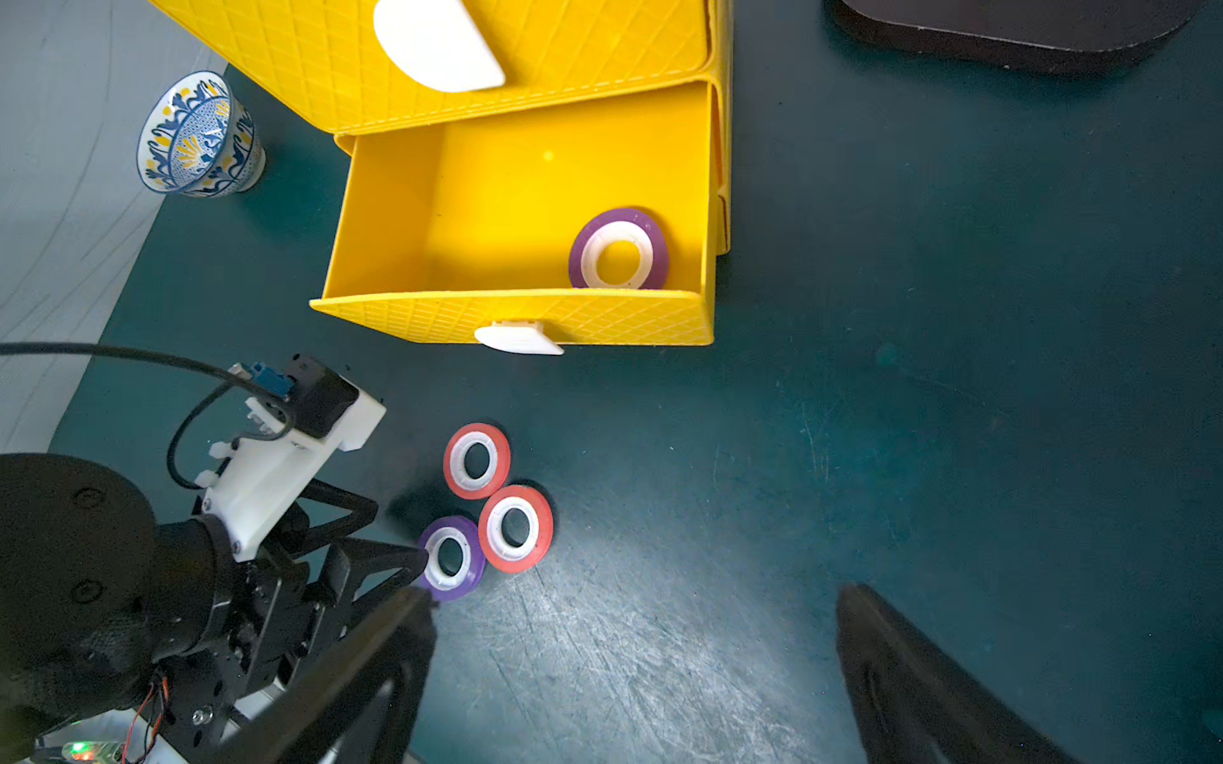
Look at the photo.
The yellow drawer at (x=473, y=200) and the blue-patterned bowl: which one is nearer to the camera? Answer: the yellow drawer
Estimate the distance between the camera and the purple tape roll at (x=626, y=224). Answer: 283 mm
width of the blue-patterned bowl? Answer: 125 mm
